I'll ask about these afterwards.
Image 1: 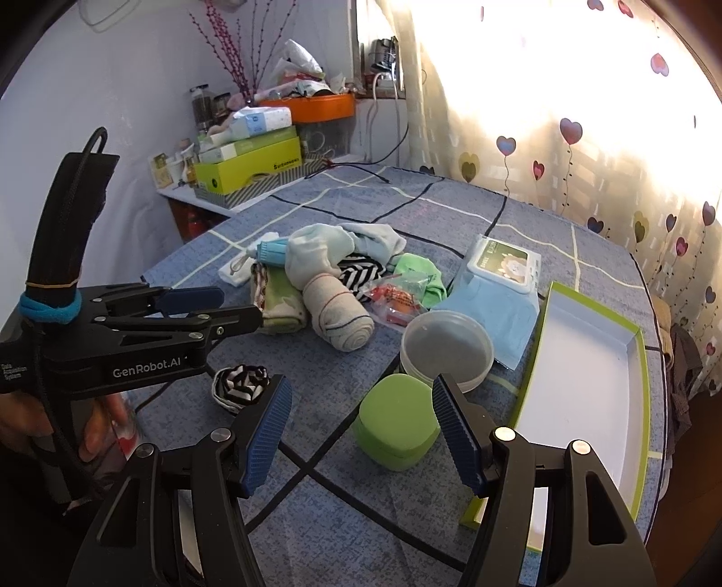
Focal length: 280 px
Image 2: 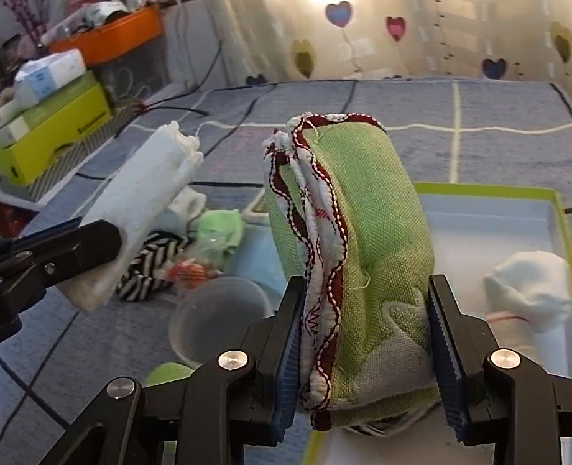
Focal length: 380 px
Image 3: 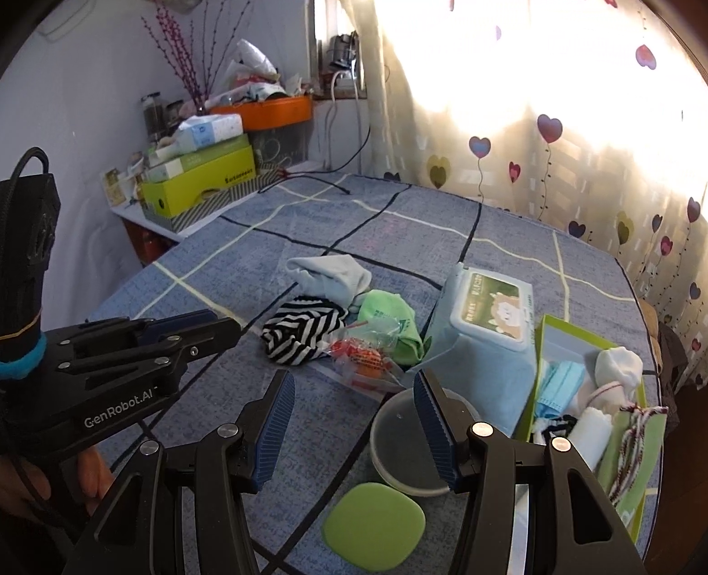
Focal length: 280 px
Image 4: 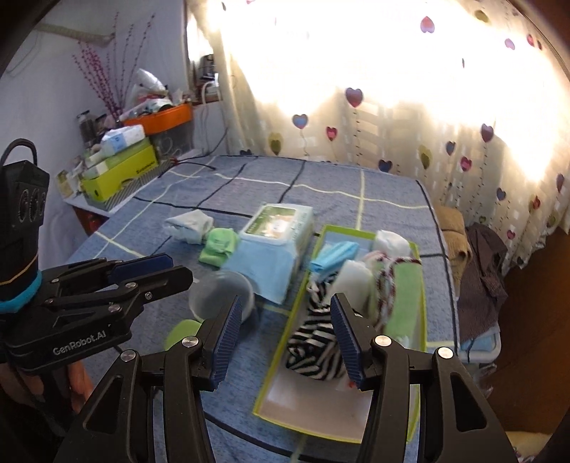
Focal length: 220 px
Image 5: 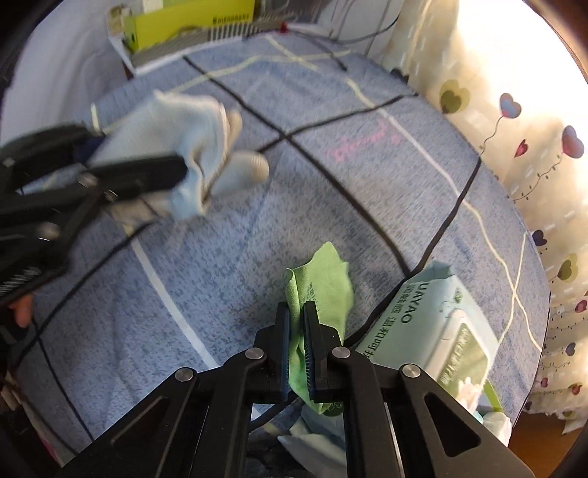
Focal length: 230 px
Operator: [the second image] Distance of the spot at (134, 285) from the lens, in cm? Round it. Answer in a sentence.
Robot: Looking through the camera, the spot at (134, 285) is about 35 cm away.
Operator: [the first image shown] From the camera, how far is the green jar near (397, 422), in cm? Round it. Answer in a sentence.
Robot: The depth of the green jar near (397, 422) is 15 cm.
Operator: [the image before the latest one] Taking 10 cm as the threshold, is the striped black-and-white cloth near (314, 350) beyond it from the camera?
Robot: Yes.
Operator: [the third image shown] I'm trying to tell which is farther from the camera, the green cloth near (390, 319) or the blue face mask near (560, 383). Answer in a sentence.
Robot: Between the green cloth near (390, 319) and the blue face mask near (560, 383), the greater distance from the camera belongs to the green cloth.
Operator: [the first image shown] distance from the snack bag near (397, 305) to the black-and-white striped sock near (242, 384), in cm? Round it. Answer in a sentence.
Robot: The black-and-white striped sock near (242, 384) lies at a distance from the snack bag near (397, 305) of about 16 cm.
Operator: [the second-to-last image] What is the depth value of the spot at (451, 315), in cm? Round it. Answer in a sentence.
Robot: The camera sees the spot at (451, 315) at a depth of 22 cm.
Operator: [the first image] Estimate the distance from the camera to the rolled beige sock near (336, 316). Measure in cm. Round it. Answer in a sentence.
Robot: The rolled beige sock near (336, 316) is at a depth of 24 cm.
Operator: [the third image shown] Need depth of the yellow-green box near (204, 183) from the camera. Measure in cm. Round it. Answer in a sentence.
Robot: The camera is separated from the yellow-green box near (204, 183) by 55 cm.
